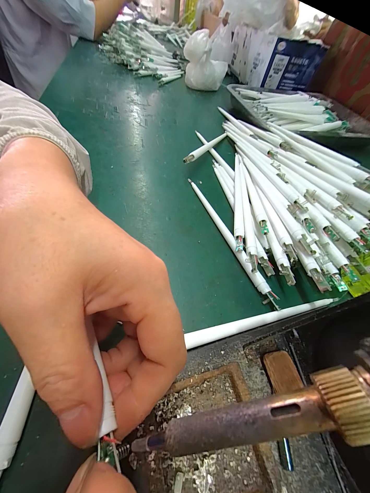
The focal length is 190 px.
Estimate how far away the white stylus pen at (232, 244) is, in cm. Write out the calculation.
Edges: (188, 181), (280, 309)
True span across the view ≈ 19.2 cm
Span in pixels = √((280 - 188)² + (309 - 181)²) = 158 px
Distance from the camera = focal length · true span / span in pixels = 190 · 19.2 / 158 = 23.1 cm
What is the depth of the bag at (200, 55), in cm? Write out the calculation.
Edges: (204, 28), (204, 91)
True span across the view ≈ 17.2 cm
Span in pixels = 91 - 28 = 63 px
Distance from the camera = focal length · true span / span in pixels = 190 · 17.2 / 63 = 51.9 cm
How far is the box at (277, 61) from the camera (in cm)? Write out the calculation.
Edges: (232, 37), (325, 55)
True span across the view ≈ 29.7 cm
Span in pixels = √((325 - 232)² + (55 - 37)²) = 95 px
Distance from the camera = focal length · true span / span in pixels = 190 · 29.7 / 95 = 59.4 cm
